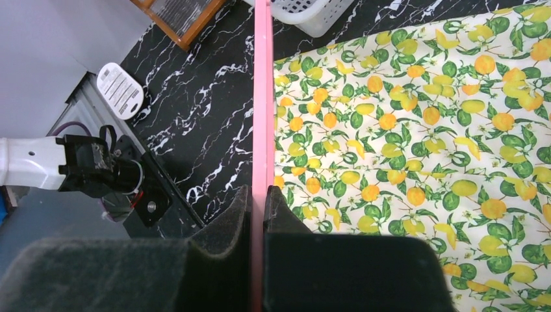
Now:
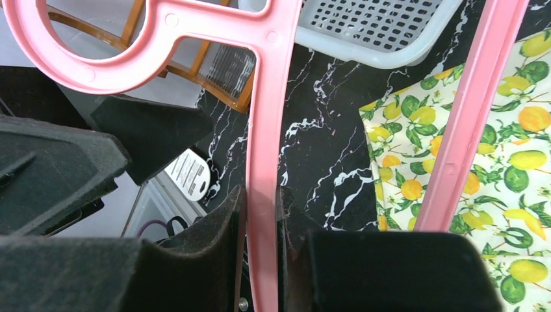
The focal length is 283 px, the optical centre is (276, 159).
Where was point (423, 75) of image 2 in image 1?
[321, 46]
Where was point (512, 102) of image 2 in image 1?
[366, 72]
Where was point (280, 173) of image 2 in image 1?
[204, 104]
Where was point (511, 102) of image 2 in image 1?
[365, 71]
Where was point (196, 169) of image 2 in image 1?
[131, 92]
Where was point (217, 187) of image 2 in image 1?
[147, 111]
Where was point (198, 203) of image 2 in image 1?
[126, 122]
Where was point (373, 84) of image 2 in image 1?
[288, 47]
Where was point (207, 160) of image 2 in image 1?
[143, 87]
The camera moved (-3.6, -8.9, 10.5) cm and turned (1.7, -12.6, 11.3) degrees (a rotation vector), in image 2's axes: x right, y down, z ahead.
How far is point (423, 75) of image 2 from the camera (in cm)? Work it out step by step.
Match in image 1: (321, 46)
Lens distortion: small
Corrected for the turn = (321, 46) rotated by (-1.7, 12.6, -11.3) degrees = (363, 37)
Disparity in x = 363 - 423 = -60 px
Pixels from centre = 363 - 276 = 87 px
Depth = (focal length * move right - pixels from centre * move ahead) / disparity = (283 * (-3.6) - 87 * 10.5) / (-60) = (-1018.8 - 913.5) / (-60) = -1932.3 / (-60) = 32.2 cm
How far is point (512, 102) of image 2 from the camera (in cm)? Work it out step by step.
Match in image 1: (366, 72)
Lens distortion: small
Corrected for the turn = (366, 72) rotated by (-1.7, 12.6, -11.3) degrees = (419, 50)
Disparity in x = 419 - 512 = -93 px
Pixels from centre = 419 - 276 = 143 px
Depth = (focal length * move right - pixels from centre * move ahead) / disparity = (283 * (-3.6) - 143 * 10.5) / (-93) = (-1018.8 - 1501.5) / (-93) = -2520.3 / (-93) = 27.1 cm
